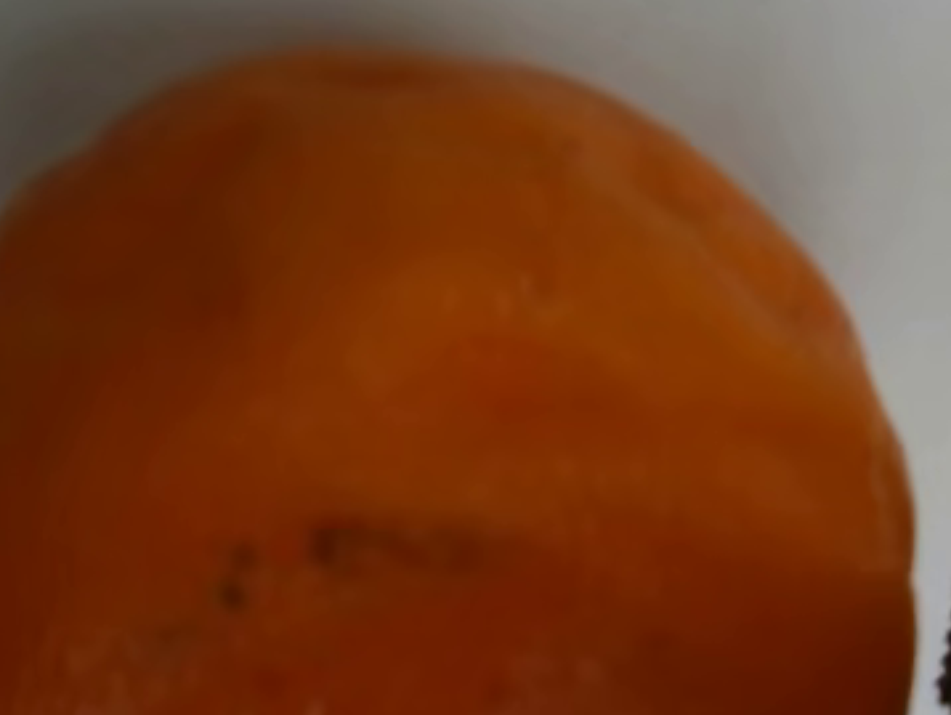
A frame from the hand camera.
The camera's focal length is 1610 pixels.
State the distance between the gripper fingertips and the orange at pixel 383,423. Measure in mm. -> It's 38 millimeters.
